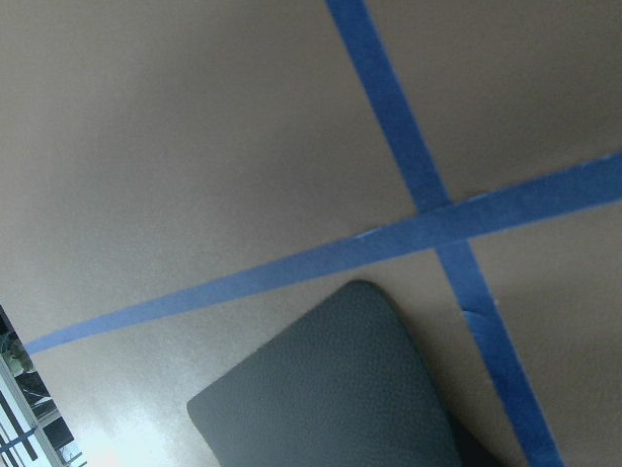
The spot at pixel (188,31) and the spot at pixel (68,262): which one is nearer to the camera? Format: JSON
Answer: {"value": "spot at pixel (188,31)"}
Need to know the nearer one: the spot at pixel (566,320) or the spot at pixel (282,343). Format: JSON
Answer: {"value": "spot at pixel (566,320)"}
Estimate the camera's range to the spot at pixel (545,167). (in mm) Roughly is fine. Format: JSON
Answer: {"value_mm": 110}
In the actual world, the spot at pixel (545,167) is how far from the spot at pixel (566,320)? (in mm) Roughly is fine. Format: JSON
Answer: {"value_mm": 41}
Is the spot at pixel (423,4) further back in the scene than the spot at pixel (66,133)? Format: JSON
Answer: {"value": false}
